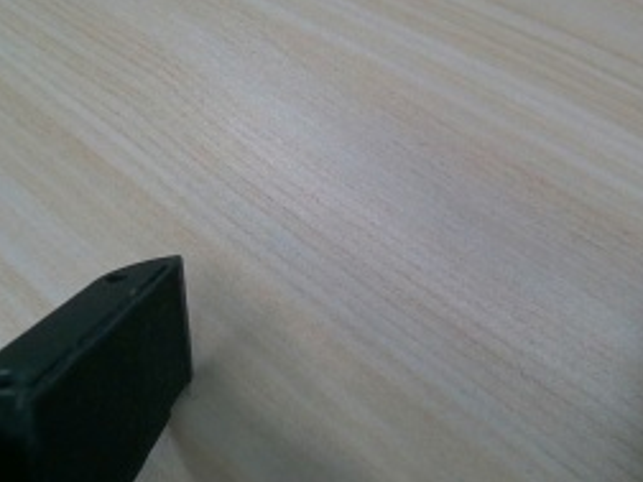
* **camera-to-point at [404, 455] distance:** 9.6 cm
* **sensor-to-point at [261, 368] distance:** 10.6 cm
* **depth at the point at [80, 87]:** 14.1 cm
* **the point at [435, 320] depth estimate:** 10.5 cm
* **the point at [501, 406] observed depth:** 9.7 cm
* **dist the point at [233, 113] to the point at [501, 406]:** 8.7 cm
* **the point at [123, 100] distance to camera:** 13.7 cm
